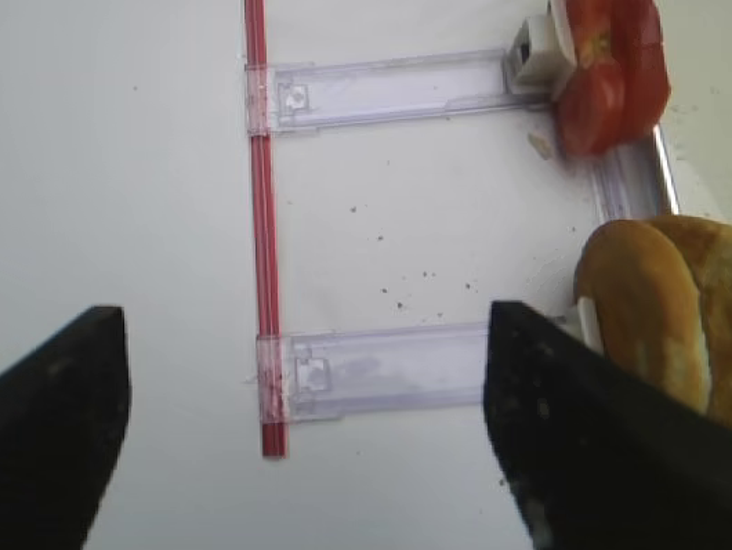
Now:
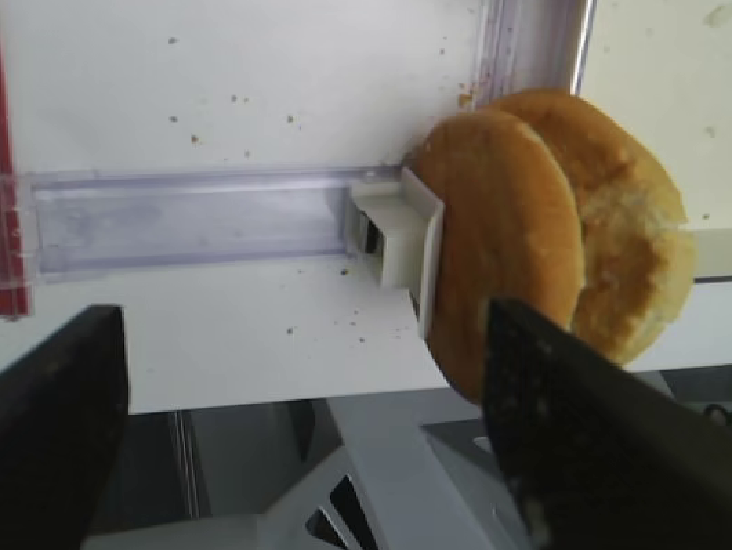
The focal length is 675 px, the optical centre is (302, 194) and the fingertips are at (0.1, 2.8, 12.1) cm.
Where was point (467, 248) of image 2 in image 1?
[615, 316]
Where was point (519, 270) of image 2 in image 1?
[645, 294]
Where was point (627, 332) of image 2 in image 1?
out of view
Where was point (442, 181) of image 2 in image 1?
[589, 289]
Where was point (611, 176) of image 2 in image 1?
[708, 243]
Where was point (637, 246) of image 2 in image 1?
out of view
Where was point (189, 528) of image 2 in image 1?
out of view
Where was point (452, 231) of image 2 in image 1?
[604, 316]
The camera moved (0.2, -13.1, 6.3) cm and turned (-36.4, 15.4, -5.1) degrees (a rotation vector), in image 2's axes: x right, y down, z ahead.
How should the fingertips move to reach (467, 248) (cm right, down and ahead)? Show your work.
Same point in image 1: (615, 316)
Lens distortion: small
Without the rotation = (615, 316) rotated by (36.4, -15.4, 5.1) degrees = (434, -110)
Disparity in y = -110 - 248 = -358 px
Pixels from centre = -110 - 194 = -304 px
Depth = (focal length · move down - pixels from centre · move ahead) / disparity = (675 · (-13.1) - (-304) · 6.3) / (-358) = (-8842.5 - (-1915.2)) / (-358) = -6927.3 / (-358) = 19.4 cm
Right of the camera = (x - centre x) · depth / focal length = (467 - 302) · 19.4 / 675 = 4.7 cm
Down from the camera = (y - centre y) · depth / focal length = (248 - 194) · 19.4 / 675 = 1.6 cm
From the fingertips = (right, down, depth) - fingertips = (4.7, 1.6, 19.4) - (0.1, 2.8, 12.1) = (4.6, -1.2, 7.3) cm
Between the fingers? no
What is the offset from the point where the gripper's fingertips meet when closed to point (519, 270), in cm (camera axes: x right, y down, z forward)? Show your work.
Same point in image 1: (645, 294)
Lens distortion: small
Without the rotation = (645, 294) rotated by (36.4, -15.4, 5.1) degrees = (467, -130)
Disparity in y = -130 - 270 = -400 px
Pixels from centre = -130 - 194 = -324 px
Depth = (focal length · move down - pixels from centre · move ahead) / disparity = (675 · (-13.1) - (-324) · 6.3) / (-400) = (-8842.5 - (-2041.2)) / (-400) = -6801.3 / (-400) = 17.0 cm
Right of the camera = (x - centre x) · depth / focal length = (519 - 302) · 17.0 / 675 = 5.5 cm
Down from the camera = (y - centre y) · depth / focal length = (270 - 194) · 17.0 / 675 = 1.9 cm
From the fingertips = (right, down, depth) - fingertips = (5.5, 1.9, 17.0) - (0.1, 2.8, 12.1) = (5.4, -0.9, 4.9) cm
Between the fingers? no
